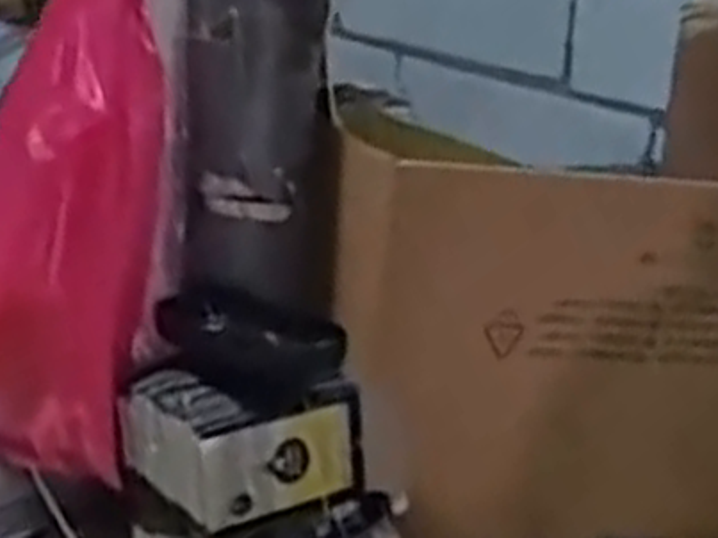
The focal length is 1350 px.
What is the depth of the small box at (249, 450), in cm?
70.3
